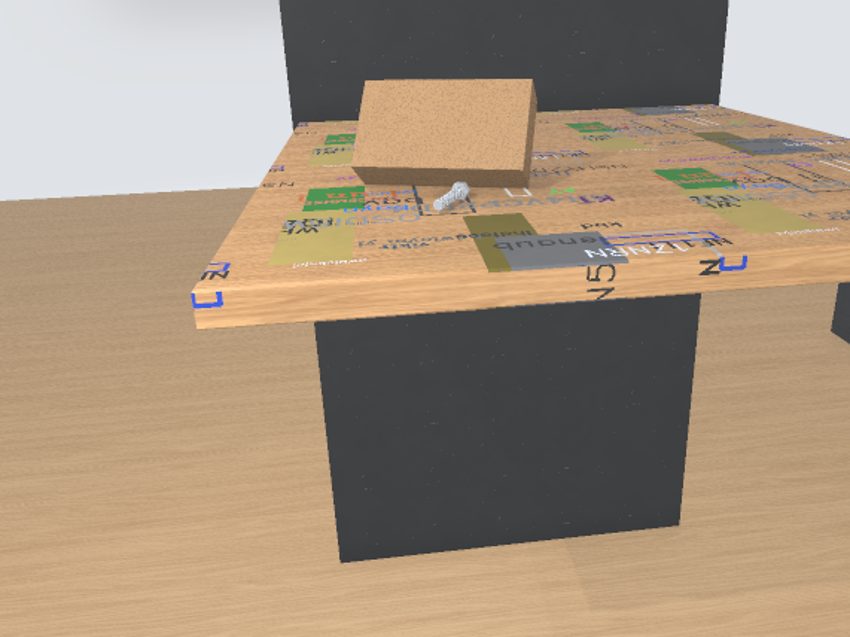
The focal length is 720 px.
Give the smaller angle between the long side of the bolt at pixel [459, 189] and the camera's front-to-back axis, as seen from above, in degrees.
around 24°
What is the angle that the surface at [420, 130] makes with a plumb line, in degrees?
around 37°
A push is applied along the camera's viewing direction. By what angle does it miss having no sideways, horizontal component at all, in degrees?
around 67°
